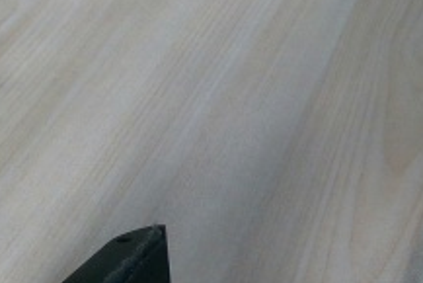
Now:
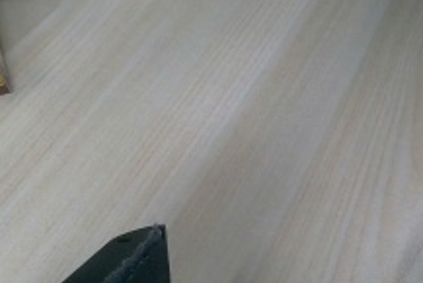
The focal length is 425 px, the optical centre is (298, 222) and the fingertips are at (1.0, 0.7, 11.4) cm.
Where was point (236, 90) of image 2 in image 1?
[202, 90]
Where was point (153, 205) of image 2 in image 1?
[117, 214]
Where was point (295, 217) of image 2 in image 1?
[264, 220]
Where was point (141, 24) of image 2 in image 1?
[102, 25]
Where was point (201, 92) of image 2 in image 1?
[166, 94]
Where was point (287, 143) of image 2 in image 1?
[256, 143]
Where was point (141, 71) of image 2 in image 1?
[103, 74]
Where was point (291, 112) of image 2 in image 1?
[259, 110]
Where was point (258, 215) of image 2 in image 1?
[226, 220]
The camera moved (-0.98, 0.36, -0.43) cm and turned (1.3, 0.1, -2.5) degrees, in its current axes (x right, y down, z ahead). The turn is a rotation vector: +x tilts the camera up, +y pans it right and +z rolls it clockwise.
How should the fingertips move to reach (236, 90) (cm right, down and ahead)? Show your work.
Match in image 1: (202, 90)
Lens distortion: small
With the camera's turn undone = (202, 90) rotated by (-1.3, -0.1, 2.5) degrees = (207, 96)
Shift in x = 207 - 236 = -29 px
Pixels from centre = 207 - 298 = -91 px
Depth = (focal length * move right - pixels from centre * move ahead) / shift = (425 * (-0.98) - (-91) * (-0.43)) / (-29) = (-416.5 - 39.13) / (-29) = -455.63 / (-29) = 15.7 cm
Right of the camera = (x - centre x) * depth / focal length = (236 - 298) * 15.7 / 425 = -2.3 cm
Down from the camera = (y - centre y) * depth / focal length = (90 - 222) * 15.7 / 425 = -4.9 cm
From the fingertips = (right, down, depth) - fingertips = (-2.3, -4.9, 15.7) - (1.0, 0.7, 11.4) = (-3.3, -5.6, 4.3) cm
Between the fingers? no
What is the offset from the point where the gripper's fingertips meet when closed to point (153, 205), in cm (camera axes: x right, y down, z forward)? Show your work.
Match in image 1: (117, 214)
Lens distortion: small
With the camera's turn undone = (117, 214) rotated by (-1.3, -0.1, 2.5) degrees = (117, 216)
Shift in x = 117 - 153 = -36 px
Pixels from centre = 117 - 298 = -181 px
Depth = (focal length * move right - pixels from centre * move ahead) / shift = (425 * (-0.98) - (-181) * (-0.43)) / (-36) = (-416.5 - 77.83) / (-36) = -494.33 / (-36) = 13.7 cm
Right of the camera = (x - centre x) * depth / focal length = (153 - 298) * 13.7 / 425 = -4.7 cm
Down from the camera = (y - centre y) * depth / focal length = (205 - 222) * 13.7 / 425 = -0.5 cm
From the fingertips = (right, down, depth) - fingertips = (-4.7, -0.5, 13.7) - (1.0, 0.7, 11.4) = (-5.7, -1.2, 2.3) cm
Between the fingers? no
